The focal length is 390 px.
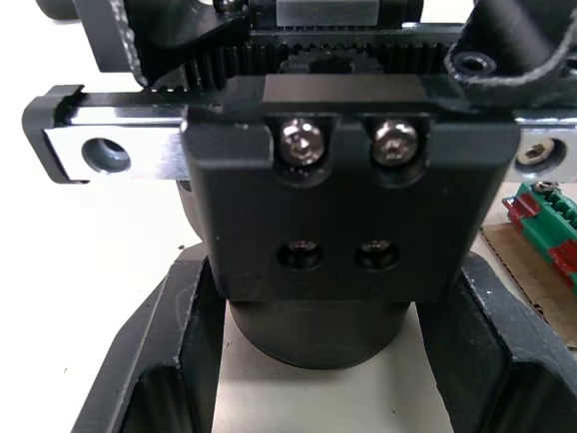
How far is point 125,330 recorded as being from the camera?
0.204ft

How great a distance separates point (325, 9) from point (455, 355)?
2.49 inches

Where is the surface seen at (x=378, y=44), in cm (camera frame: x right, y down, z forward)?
(1.5, -2.9, 6.6)

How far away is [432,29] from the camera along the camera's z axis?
67mm

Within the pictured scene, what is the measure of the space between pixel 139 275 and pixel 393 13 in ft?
0.29

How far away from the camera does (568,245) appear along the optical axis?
10.2 cm

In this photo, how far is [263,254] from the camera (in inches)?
2.20

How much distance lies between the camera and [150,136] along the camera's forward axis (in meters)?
0.06

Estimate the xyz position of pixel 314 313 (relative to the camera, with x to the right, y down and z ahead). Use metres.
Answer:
(0.005, 0.017, 0.071)

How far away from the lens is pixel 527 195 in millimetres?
114

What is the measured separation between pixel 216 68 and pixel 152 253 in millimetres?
68

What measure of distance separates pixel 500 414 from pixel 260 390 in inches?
1.95

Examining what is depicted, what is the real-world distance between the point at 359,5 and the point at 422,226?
1.54 inches

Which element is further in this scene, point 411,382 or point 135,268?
point 135,268

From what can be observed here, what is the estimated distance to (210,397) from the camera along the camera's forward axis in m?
0.07

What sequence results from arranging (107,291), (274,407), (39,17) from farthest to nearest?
(39,17) → (107,291) → (274,407)

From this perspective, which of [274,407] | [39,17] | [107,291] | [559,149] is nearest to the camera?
[559,149]

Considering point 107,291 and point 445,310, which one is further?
point 107,291

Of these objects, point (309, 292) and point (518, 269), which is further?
point (518, 269)

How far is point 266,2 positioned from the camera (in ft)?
0.22

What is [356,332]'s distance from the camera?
3.01 inches

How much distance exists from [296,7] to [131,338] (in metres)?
0.06

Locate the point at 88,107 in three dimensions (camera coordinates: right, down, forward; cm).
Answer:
(-3.0, -1.6, 5.8)
